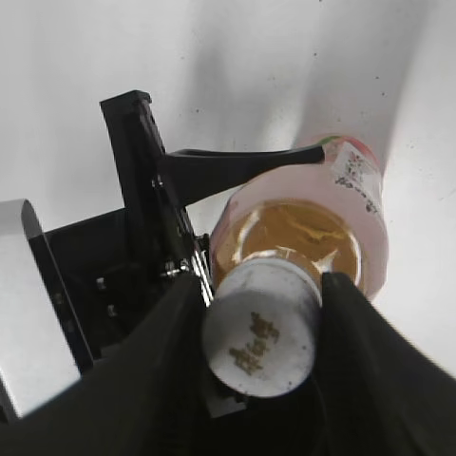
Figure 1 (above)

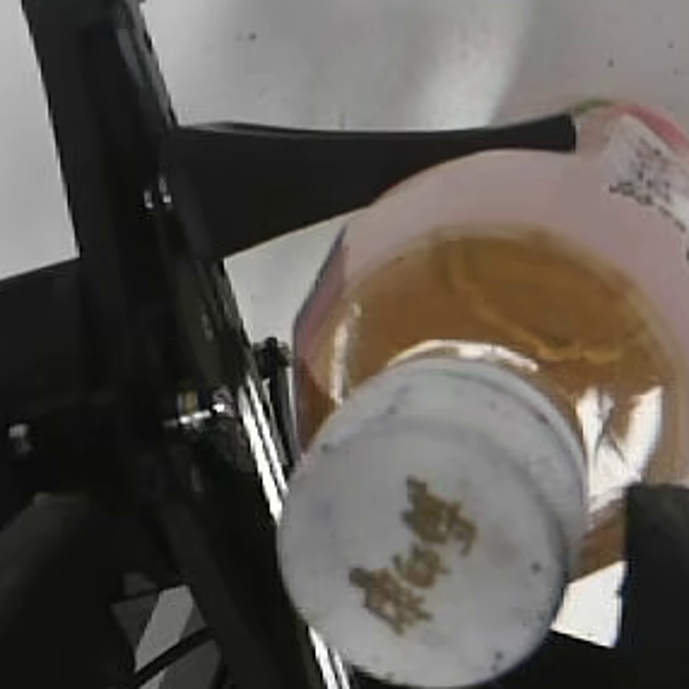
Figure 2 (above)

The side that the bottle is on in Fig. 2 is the right.
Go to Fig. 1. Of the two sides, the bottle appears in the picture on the right.
